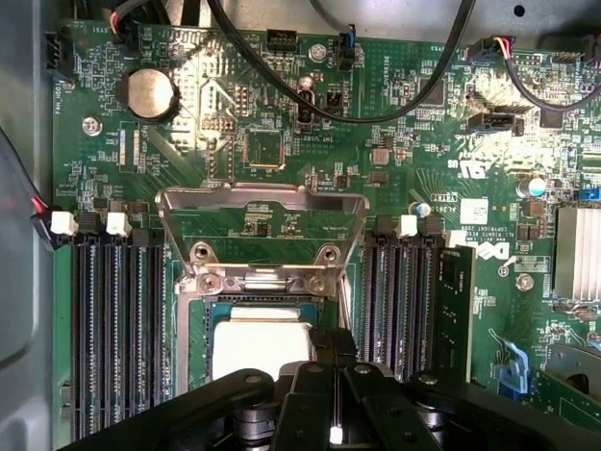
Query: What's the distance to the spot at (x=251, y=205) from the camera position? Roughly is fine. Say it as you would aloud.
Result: One hundred sixty-six millimetres.
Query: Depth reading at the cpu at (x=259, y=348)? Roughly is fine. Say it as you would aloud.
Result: One hundred fifty-nine millimetres.
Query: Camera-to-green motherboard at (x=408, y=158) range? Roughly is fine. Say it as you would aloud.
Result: One hundred seventy millimetres.
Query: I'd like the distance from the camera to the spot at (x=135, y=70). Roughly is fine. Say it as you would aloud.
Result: One hundred fifty-six millimetres.
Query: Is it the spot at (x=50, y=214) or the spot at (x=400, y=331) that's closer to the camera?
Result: The spot at (x=50, y=214).
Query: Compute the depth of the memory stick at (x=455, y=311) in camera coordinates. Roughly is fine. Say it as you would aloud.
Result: One hundred fifty-two millimetres.
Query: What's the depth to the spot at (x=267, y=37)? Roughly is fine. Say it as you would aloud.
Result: One hundred sixty millimetres.
